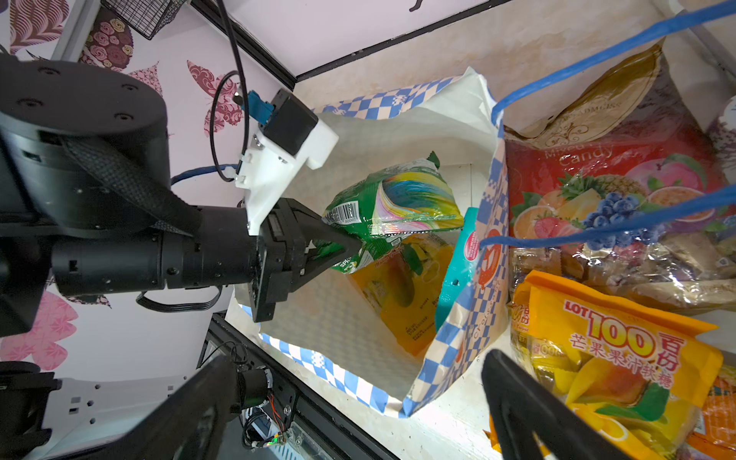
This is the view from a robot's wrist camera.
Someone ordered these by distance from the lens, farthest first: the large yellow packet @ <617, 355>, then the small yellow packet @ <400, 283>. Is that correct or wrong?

Wrong.

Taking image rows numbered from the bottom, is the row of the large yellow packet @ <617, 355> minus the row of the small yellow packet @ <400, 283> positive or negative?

Negative.

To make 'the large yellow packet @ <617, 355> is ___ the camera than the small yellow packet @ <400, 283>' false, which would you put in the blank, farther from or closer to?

Farther from.

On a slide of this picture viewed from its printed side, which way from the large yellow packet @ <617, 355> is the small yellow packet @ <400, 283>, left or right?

Left.

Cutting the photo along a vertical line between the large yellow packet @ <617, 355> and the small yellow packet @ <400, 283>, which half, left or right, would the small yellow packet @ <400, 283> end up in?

Left.

